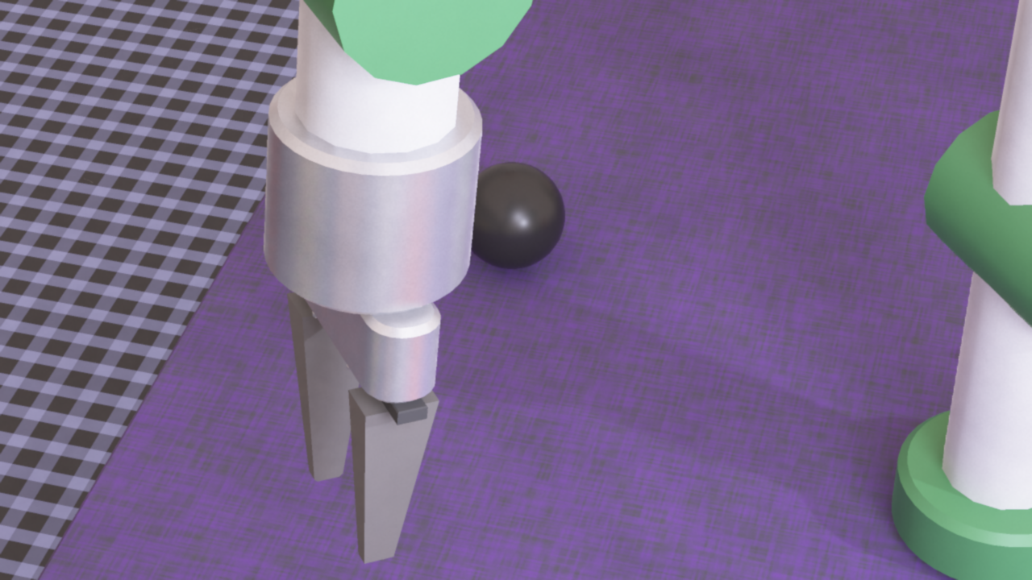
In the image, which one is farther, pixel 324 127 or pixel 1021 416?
pixel 1021 416

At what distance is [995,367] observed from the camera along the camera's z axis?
3.506ft

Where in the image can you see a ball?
(516, 216)

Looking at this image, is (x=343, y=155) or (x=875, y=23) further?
(x=875, y=23)

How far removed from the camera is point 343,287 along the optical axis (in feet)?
2.774

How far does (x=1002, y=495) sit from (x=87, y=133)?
1.747 meters

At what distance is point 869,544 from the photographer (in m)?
1.145

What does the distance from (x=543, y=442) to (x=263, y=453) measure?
136mm

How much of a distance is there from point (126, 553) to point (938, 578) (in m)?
0.376

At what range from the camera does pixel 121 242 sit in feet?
8.328

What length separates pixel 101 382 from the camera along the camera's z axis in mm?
2366

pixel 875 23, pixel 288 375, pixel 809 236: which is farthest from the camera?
pixel 875 23

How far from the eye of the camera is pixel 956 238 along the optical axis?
1049 mm

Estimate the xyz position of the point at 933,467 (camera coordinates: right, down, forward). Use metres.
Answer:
(0.194, 0.083, 1.136)

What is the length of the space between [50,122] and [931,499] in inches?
69.26

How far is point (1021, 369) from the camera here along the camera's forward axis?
1.063 metres

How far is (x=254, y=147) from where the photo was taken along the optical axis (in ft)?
8.775

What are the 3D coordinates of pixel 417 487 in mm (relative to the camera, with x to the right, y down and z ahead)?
(-47, 95, 1172)
